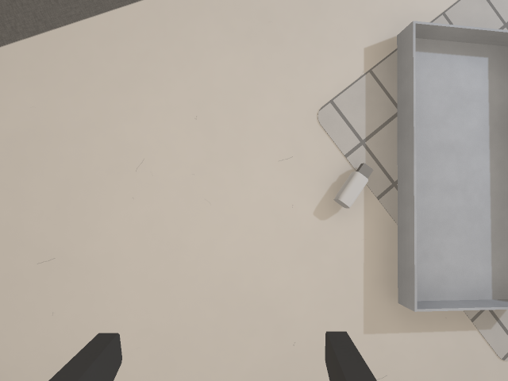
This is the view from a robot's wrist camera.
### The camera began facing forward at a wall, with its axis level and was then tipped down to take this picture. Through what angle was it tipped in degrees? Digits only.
82

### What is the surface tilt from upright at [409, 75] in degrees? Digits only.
2

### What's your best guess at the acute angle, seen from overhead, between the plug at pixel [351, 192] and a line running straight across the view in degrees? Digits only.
54

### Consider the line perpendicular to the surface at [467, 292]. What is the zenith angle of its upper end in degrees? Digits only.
0

